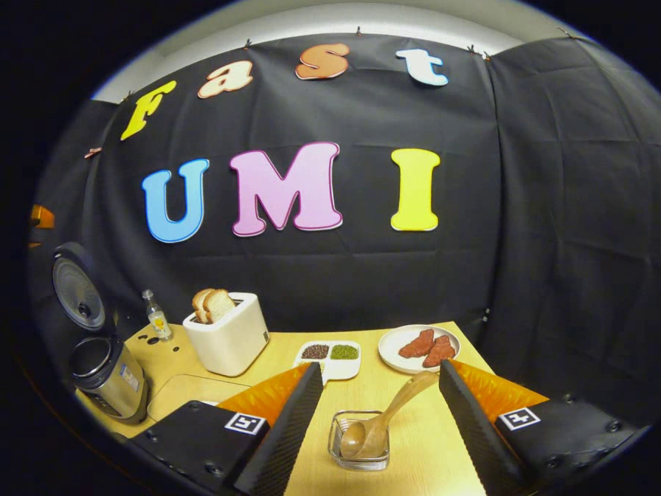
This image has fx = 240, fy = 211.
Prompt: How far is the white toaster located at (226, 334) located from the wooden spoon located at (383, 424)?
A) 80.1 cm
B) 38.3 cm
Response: B

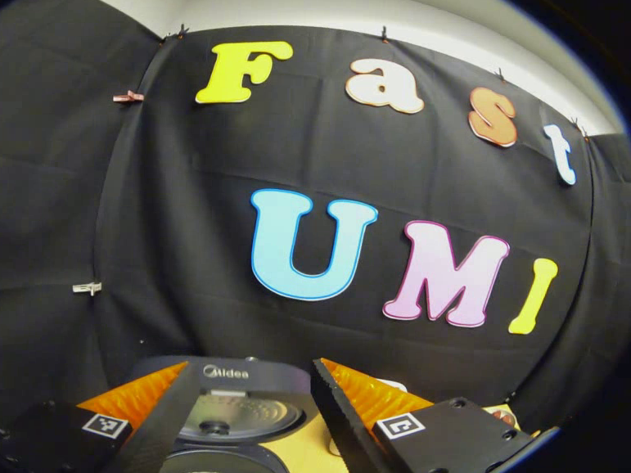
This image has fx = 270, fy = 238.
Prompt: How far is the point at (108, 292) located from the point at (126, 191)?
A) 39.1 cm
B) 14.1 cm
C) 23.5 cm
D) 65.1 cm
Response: A

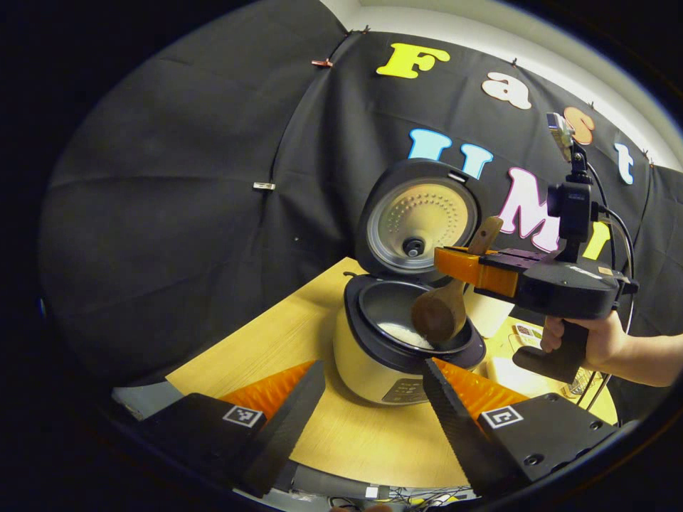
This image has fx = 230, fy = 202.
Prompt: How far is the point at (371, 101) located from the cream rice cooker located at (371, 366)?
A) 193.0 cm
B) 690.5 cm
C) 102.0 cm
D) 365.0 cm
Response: C

